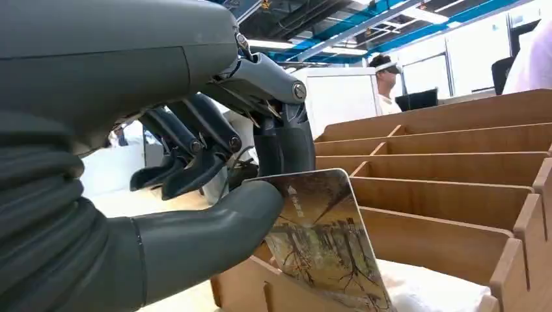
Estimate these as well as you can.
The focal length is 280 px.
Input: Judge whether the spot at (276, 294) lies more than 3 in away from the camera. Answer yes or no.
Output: Yes
